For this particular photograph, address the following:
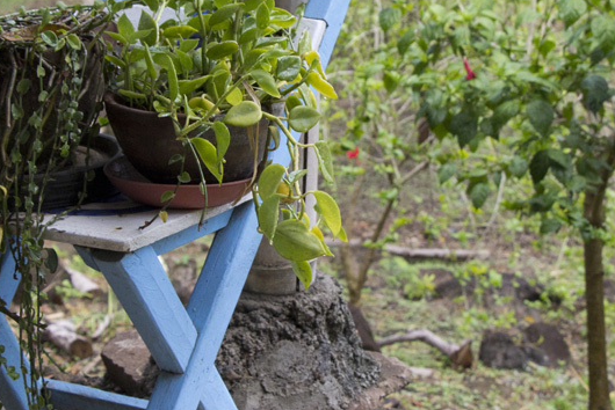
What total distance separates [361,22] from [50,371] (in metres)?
2.66

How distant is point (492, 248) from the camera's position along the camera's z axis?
657cm

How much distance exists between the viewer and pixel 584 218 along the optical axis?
300 centimetres

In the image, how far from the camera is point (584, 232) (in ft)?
9.78

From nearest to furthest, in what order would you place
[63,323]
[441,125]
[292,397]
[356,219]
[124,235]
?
1. [124,235]
2. [292,397]
3. [441,125]
4. [63,323]
5. [356,219]

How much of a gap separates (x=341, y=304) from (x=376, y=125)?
186 centimetres

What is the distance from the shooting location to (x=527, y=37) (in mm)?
3486

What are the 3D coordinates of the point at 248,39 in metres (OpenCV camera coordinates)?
(-0.11, -0.31, 1.60)

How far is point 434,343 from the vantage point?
197 inches

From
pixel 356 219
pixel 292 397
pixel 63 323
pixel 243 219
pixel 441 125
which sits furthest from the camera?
pixel 356 219

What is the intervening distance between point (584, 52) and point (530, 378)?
104 inches

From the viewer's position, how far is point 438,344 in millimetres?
5016

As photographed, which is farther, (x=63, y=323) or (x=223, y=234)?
(x=63, y=323)

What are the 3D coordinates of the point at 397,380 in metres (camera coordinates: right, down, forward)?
(0.29, 0.56, 2.70)

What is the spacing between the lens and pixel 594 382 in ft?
11.2

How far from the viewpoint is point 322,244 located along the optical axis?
1.52 metres

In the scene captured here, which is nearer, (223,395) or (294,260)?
(294,260)

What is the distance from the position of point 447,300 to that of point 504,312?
0.46 metres

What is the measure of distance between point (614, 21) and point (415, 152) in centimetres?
128

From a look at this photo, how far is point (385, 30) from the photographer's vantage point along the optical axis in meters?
3.13

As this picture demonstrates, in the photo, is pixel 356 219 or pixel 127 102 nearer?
pixel 127 102

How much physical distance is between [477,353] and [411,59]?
2.54 m

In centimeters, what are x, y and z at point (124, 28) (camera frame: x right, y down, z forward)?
(-34, -33, 157)
